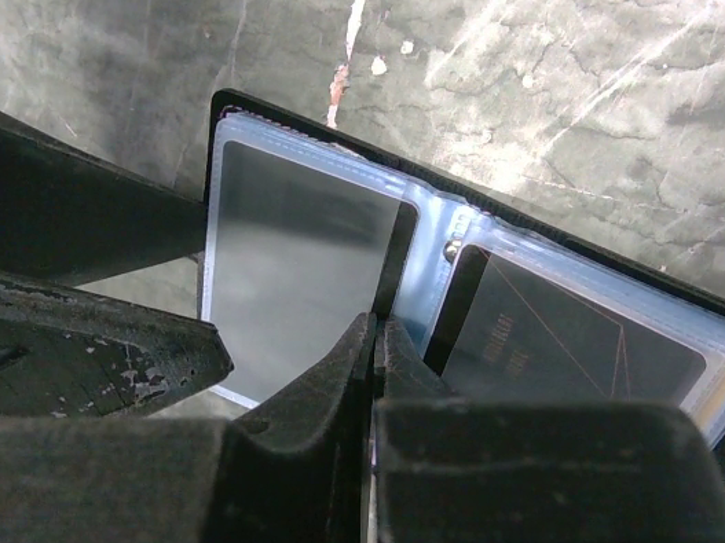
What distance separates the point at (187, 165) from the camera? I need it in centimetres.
17.3 cm
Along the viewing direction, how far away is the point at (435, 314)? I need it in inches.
5.5 in
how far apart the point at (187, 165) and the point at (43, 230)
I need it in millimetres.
45 mm
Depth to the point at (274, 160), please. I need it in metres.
0.143 m
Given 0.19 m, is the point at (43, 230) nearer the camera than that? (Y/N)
Y
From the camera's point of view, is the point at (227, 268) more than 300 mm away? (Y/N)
N
